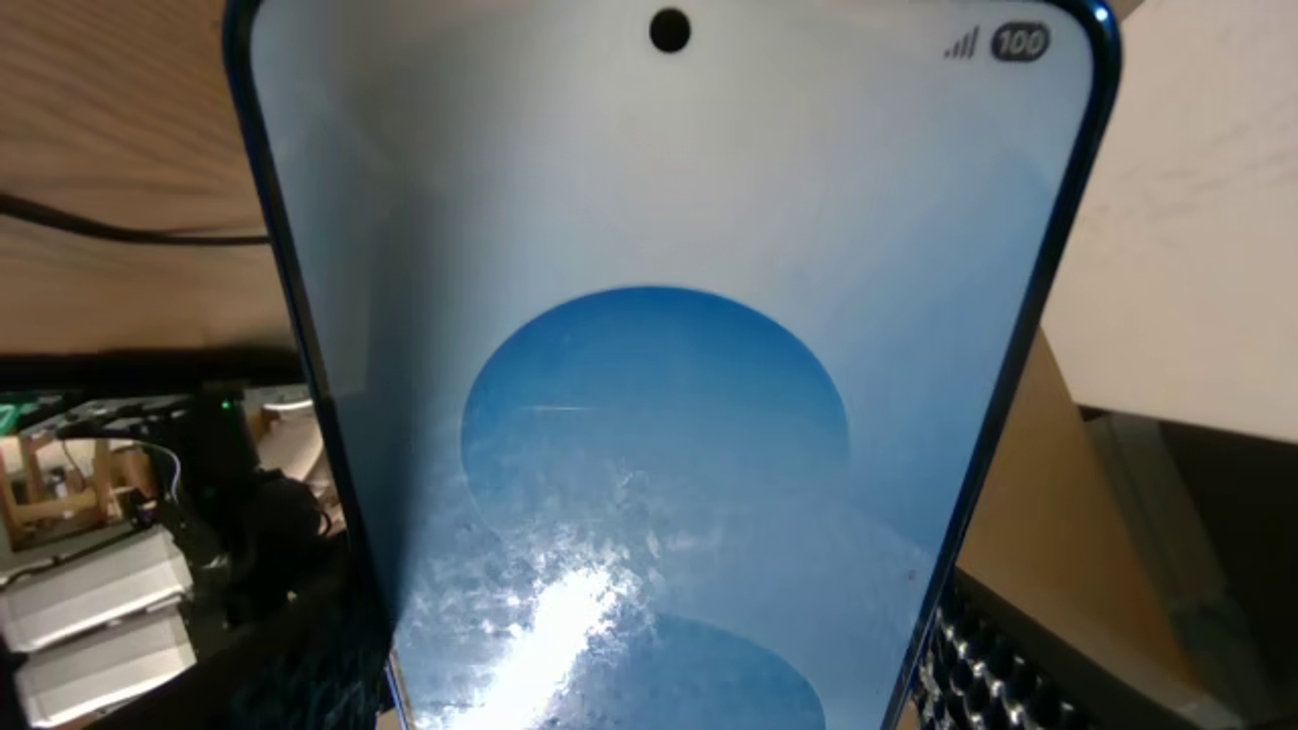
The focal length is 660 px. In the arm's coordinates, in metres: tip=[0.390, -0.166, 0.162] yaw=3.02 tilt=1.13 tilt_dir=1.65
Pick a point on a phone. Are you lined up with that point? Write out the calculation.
Phone: pixel (670, 224)
Going straight down, the gripper lands at: (646, 598)
Offset right in the picture ≈ 0.020 m
Offset up in the picture ≈ 0.034 m
Picture right, in the arm's axes = (cos(yaw), sin(yaw)) = (cos(3.02), sin(3.02)) = (-0.993, 0.121)
Picture up, in the arm's axes = (-sin(yaw), cos(yaw)) = (-0.121, -0.993)
Move = offset right × picture right + offset up × picture up = 0.020 × (-0.993, 0.121) + 0.034 × (-0.121, -0.993) = (-0.024, -0.031) m
Target = tip + move = (0.390, -0.166) + (-0.024, -0.031) = (0.366, -0.197) m
Distance to move = √((-0.024)² + (-0.031)²) = 0.039 m
Lined up (within 0.02 m)? 0.039 ≥ 0.02, so no
